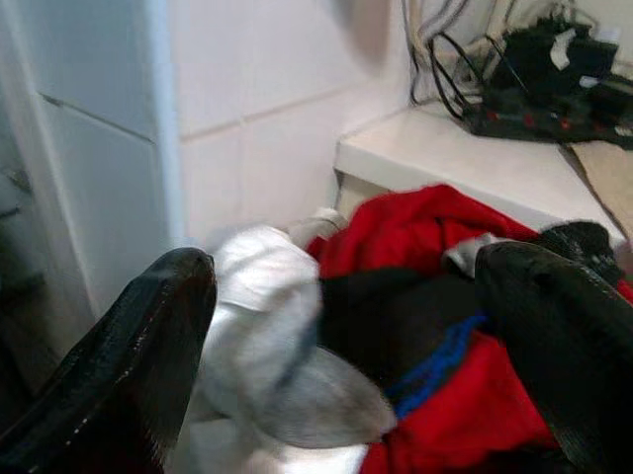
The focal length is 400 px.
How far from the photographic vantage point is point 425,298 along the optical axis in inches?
6.89

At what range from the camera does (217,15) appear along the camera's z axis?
0.222 metres

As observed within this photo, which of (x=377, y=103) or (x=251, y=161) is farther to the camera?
(x=377, y=103)

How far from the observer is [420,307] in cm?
17.2

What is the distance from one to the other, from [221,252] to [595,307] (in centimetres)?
18.7

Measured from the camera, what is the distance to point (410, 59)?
0.469 meters

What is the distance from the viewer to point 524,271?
81mm

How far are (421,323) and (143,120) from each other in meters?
0.184

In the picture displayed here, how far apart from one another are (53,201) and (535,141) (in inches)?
21.78

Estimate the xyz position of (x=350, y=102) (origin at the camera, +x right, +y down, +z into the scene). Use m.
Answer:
(0.033, -0.128, 0.397)

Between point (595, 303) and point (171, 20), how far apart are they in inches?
8.49

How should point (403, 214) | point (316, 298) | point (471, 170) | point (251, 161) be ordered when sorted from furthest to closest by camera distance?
point (471, 170), point (251, 161), point (403, 214), point (316, 298)

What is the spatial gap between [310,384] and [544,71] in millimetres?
636

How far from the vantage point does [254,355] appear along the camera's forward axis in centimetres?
17.1

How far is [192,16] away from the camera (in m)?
0.209

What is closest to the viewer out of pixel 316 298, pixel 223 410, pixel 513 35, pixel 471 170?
pixel 223 410

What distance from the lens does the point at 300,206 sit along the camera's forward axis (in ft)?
1.319

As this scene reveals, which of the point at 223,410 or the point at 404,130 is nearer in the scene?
the point at 223,410

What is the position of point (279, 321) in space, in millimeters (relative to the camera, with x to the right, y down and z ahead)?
(-18, 42, 189)

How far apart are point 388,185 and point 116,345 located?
377 millimetres

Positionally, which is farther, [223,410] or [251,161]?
[251,161]

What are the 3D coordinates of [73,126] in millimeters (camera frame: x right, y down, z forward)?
(-164, -70, 268)

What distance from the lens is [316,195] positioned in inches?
16.51
